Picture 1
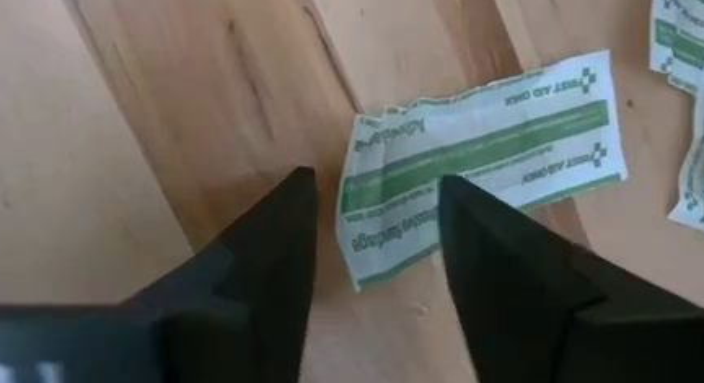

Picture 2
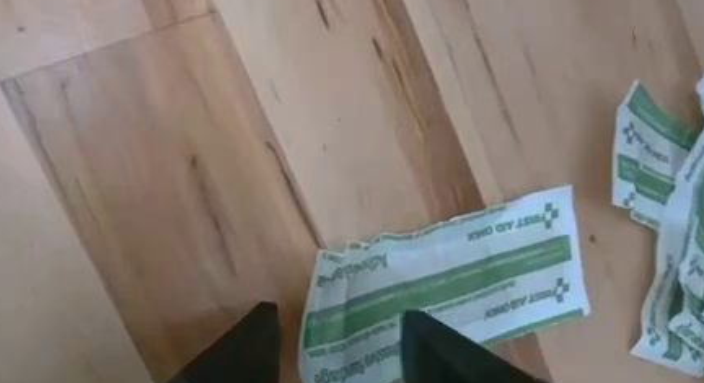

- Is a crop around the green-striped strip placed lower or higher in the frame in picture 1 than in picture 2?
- Higher
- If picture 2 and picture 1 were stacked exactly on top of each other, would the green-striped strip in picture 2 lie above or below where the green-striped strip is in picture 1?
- Below
